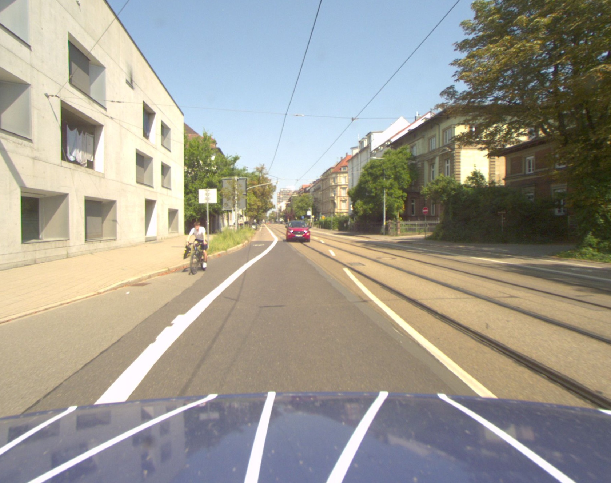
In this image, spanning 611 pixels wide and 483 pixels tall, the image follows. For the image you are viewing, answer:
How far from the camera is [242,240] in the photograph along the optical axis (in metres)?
23.4

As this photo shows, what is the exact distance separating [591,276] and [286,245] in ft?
46.7

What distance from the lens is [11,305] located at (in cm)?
654

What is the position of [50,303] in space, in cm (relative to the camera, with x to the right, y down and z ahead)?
(-575, 140, 690)

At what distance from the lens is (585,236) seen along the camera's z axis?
50.0ft

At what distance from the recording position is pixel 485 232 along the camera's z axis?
948 inches

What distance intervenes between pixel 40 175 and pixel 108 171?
519cm

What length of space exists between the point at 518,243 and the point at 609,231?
7.73m

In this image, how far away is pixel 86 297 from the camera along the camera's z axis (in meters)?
7.63

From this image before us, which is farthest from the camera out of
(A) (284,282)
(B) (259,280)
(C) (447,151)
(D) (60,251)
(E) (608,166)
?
(C) (447,151)

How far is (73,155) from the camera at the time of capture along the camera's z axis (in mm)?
13791

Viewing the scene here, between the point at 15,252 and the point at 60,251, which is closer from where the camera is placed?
the point at 15,252

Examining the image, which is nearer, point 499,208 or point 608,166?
point 608,166

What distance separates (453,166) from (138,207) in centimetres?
3053

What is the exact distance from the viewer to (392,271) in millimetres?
10448

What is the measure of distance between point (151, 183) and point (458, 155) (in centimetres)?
2962

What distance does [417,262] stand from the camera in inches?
506

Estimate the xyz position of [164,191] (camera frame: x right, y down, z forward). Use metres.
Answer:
(-11.46, -4.04, 25.30)

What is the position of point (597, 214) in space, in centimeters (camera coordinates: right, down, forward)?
(1170, -114, 1477)

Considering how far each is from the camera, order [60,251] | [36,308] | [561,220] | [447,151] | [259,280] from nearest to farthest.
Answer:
[36,308], [259,280], [60,251], [561,220], [447,151]

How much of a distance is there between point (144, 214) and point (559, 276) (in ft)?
69.8

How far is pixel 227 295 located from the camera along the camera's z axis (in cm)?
771

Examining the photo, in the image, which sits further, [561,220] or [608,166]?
[561,220]
